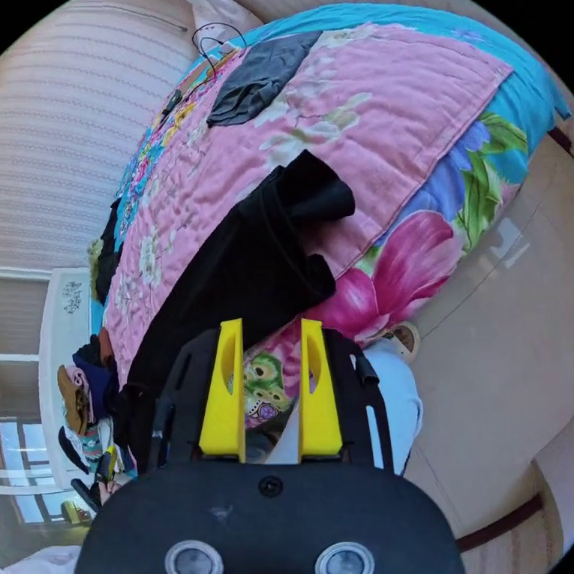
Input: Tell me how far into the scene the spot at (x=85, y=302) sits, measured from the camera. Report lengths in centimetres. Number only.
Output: 145.8
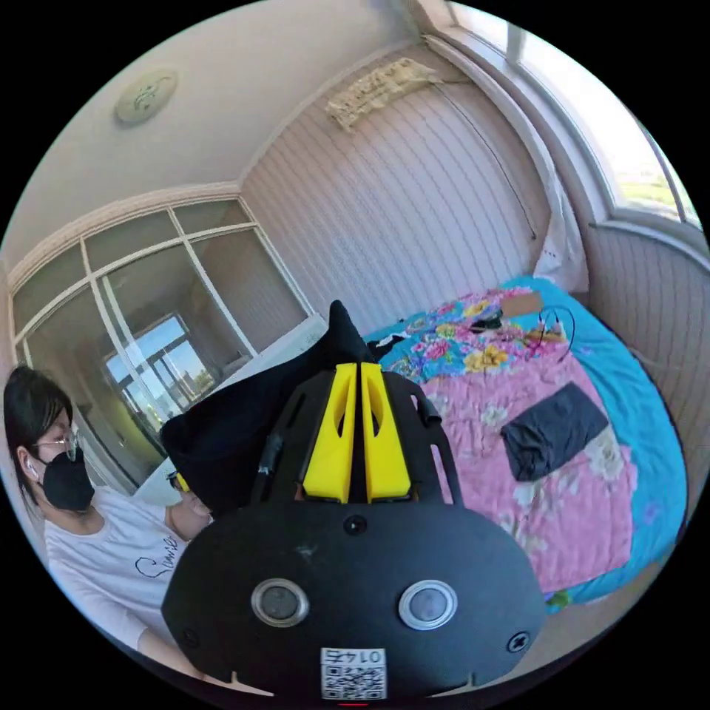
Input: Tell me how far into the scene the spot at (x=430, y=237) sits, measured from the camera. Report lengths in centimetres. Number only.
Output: 167.7
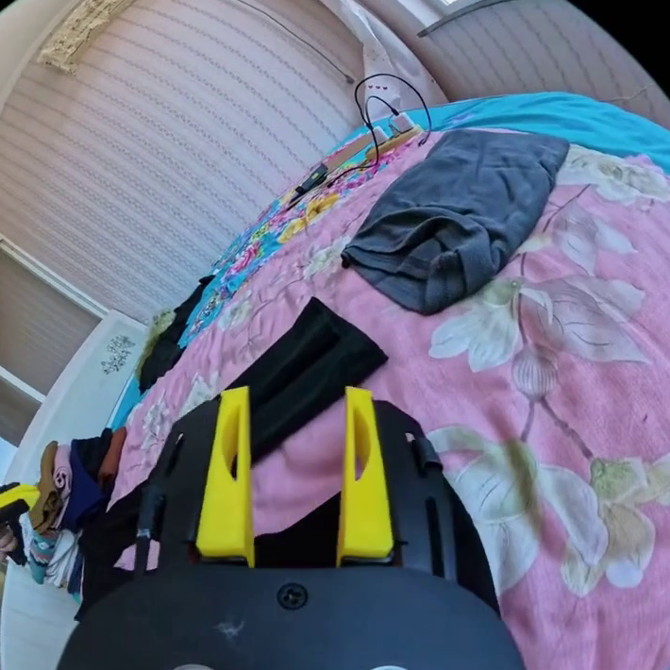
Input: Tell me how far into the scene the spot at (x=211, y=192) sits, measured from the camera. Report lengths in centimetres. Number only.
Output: 161.5
